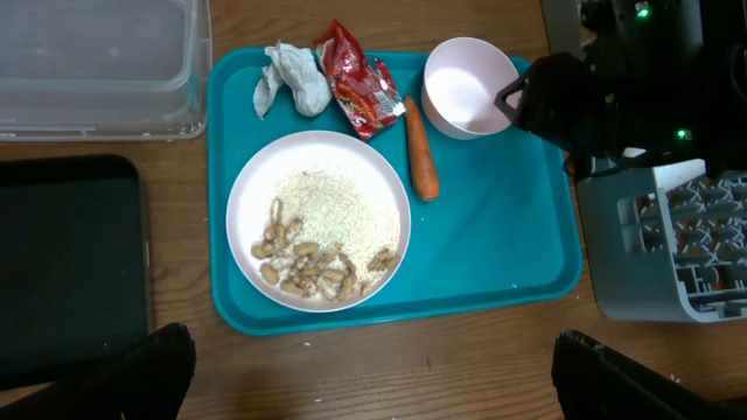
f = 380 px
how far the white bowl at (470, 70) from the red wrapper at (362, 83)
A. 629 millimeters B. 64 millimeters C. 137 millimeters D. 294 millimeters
C.
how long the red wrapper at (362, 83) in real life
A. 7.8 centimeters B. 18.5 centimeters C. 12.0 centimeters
C.
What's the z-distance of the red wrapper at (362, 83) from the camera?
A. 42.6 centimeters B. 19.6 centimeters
A.
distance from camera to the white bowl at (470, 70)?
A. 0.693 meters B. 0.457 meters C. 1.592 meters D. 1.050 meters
B.
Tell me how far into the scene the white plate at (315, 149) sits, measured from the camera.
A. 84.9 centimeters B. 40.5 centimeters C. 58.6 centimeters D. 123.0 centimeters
B.
